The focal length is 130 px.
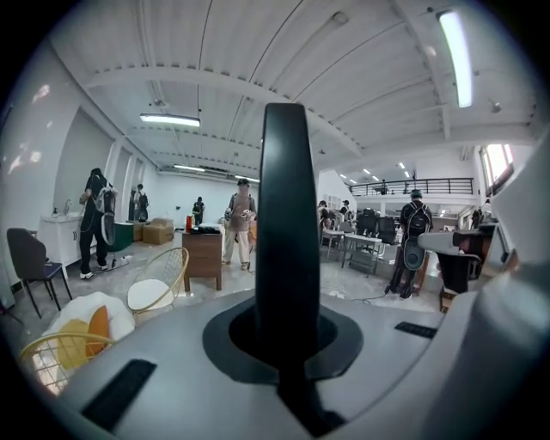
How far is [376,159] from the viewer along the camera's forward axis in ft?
7.742

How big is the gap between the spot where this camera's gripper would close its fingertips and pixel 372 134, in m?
3.181

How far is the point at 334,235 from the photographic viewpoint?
9.969 feet

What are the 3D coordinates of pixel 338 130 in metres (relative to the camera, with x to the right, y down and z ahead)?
(1.208, -1.782, 2.078)

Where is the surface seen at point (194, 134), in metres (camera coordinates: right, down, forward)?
(-2.019, -2.164, 2.550)

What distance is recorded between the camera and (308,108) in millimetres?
1707

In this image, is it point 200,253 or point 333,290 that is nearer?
point 200,253

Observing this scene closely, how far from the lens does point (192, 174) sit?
4555 mm

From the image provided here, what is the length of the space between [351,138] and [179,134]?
13.358 ft

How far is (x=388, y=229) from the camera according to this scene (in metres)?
2.291

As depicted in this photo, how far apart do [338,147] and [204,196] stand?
500.8 cm

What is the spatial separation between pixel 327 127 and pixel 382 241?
263.3 centimetres

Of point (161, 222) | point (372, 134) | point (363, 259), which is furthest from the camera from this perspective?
point (161, 222)

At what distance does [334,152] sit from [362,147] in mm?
717

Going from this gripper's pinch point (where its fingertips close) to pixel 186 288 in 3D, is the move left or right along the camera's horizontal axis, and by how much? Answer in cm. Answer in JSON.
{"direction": "left", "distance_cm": 110.5}

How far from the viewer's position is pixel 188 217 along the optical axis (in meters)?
1.415

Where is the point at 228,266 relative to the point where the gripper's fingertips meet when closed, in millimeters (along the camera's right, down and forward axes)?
(-900, 793, 2154)

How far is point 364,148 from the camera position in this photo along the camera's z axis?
2.461 meters

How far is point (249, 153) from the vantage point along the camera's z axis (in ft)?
11.640

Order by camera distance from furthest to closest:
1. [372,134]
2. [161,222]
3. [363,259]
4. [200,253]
[161,222] → [363,259] → [372,134] → [200,253]

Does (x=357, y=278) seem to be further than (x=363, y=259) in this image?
No

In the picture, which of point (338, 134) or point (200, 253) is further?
point (338, 134)

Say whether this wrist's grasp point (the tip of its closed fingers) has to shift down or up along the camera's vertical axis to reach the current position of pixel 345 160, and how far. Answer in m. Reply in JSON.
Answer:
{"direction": "up", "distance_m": 1.637}

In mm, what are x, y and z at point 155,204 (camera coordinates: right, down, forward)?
(-4950, -680, 4156)

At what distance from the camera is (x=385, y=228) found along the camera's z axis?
234.8 cm

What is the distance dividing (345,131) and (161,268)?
418.2 cm

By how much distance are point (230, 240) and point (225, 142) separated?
256.5 cm
